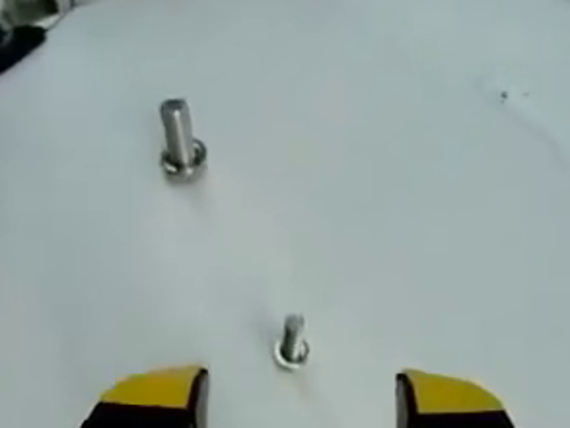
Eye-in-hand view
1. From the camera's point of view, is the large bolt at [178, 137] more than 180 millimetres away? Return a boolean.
True
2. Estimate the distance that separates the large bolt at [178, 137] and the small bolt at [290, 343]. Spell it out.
One hundred sixty-three millimetres
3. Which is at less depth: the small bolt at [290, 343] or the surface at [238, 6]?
The small bolt at [290, 343]
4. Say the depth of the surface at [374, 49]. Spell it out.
Four hundred forty-seven millimetres
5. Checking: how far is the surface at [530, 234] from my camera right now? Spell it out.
Two hundred ninety-seven millimetres
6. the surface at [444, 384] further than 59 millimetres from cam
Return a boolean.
True
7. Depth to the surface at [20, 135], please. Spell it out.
Three hundred forty-seven millimetres
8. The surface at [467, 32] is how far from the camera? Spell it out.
Four hundred ninety-eight millimetres
